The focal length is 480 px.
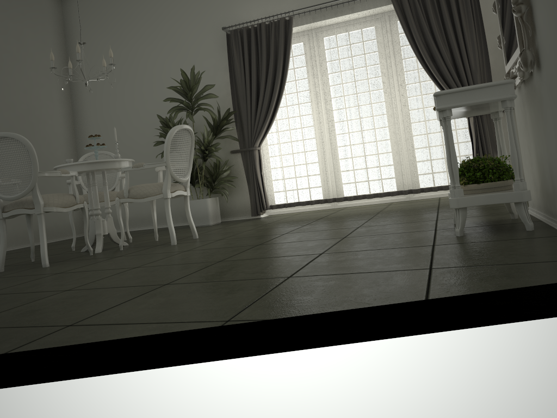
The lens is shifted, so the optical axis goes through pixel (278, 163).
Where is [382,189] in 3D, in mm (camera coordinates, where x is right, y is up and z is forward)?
(1298, -320, 6013)

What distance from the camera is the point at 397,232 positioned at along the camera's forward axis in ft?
10.2

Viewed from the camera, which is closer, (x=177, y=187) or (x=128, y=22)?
(x=177, y=187)

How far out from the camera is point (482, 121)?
550 cm

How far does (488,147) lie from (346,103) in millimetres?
1791

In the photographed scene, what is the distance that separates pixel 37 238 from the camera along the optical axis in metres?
6.72

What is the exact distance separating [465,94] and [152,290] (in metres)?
1.89

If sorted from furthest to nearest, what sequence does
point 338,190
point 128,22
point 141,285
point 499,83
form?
point 128,22 > point 338,190 > point 499,83 > point 141,285

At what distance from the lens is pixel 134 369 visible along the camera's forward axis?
4.74ft

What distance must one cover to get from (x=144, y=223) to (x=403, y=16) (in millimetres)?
4673

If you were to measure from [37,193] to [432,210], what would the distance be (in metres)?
3.37

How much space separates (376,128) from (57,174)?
4.04 m

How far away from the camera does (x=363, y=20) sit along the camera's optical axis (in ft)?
20.2

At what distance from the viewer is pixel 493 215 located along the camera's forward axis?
11.3 ft

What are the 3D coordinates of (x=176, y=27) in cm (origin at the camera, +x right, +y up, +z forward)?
(-151, 201, 709)

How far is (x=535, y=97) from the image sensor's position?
2.68 metres

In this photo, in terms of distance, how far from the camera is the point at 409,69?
5.98m

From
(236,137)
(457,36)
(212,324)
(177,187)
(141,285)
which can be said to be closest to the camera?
(212,324)

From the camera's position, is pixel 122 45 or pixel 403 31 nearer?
pixel 403 31

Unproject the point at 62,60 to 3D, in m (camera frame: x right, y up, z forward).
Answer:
(-3.44, 1.64, 7.64)

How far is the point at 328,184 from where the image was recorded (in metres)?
6.24

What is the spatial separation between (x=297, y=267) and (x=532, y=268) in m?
1.01

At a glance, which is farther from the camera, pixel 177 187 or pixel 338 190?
pixel 338 190
